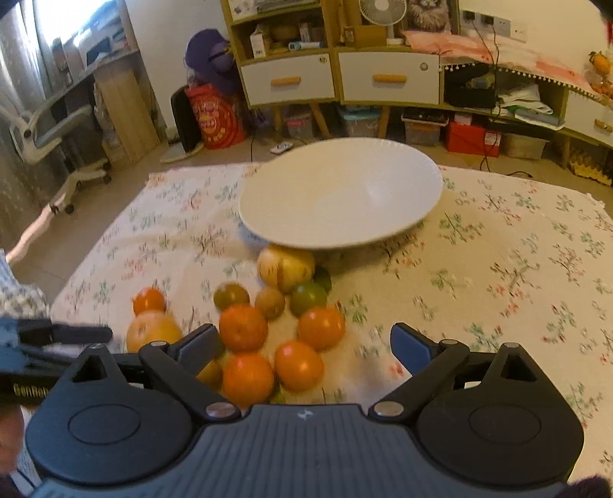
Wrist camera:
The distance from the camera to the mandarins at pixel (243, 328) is 19.9 centimeters.
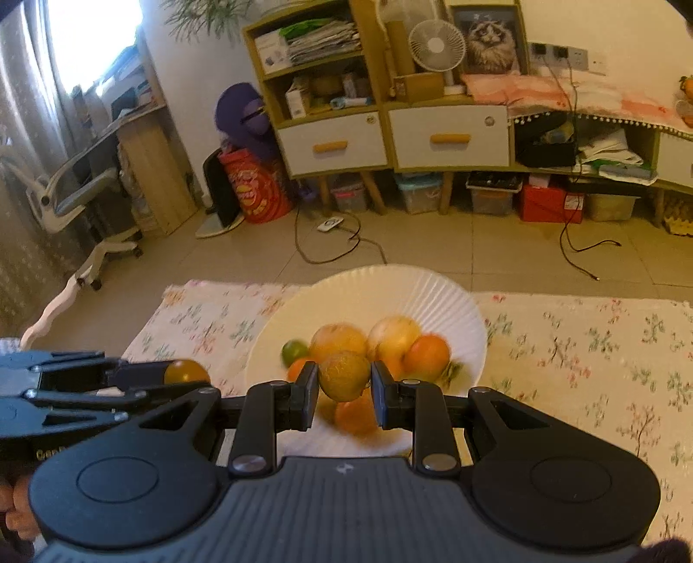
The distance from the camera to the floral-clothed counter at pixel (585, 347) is 23.9 centimeters.
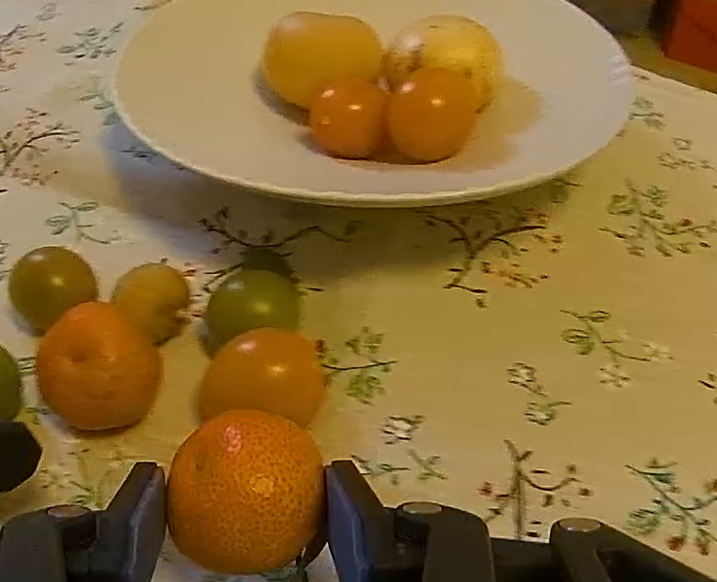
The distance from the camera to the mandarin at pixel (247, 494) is 12.7 centimeters.
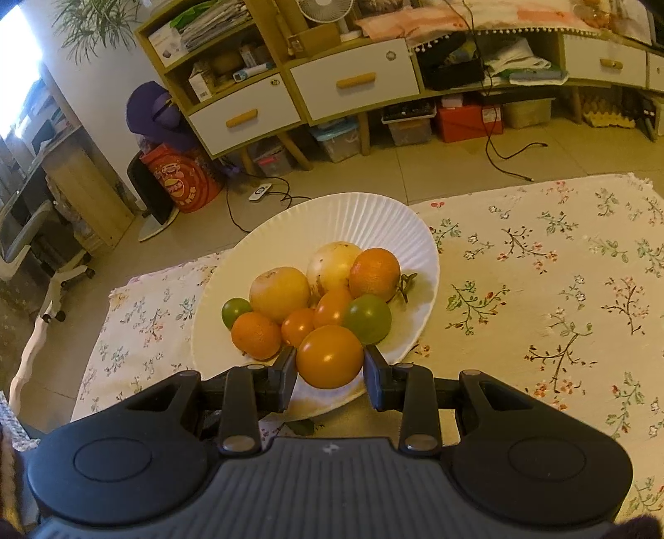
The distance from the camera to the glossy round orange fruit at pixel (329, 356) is 13.5 centimeters.
